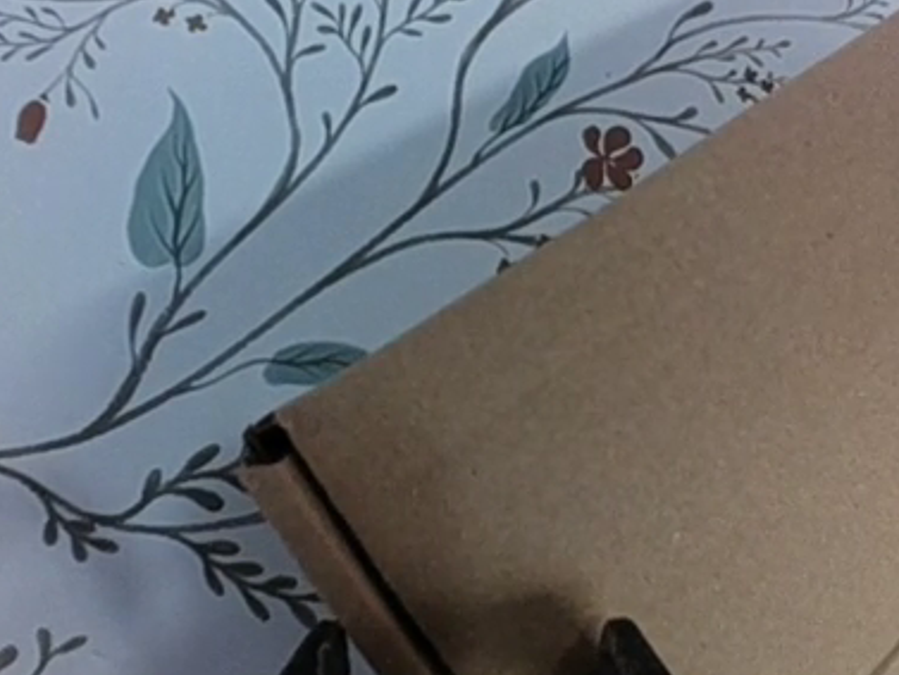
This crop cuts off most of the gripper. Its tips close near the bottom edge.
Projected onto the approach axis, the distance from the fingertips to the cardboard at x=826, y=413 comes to 1.1 in.
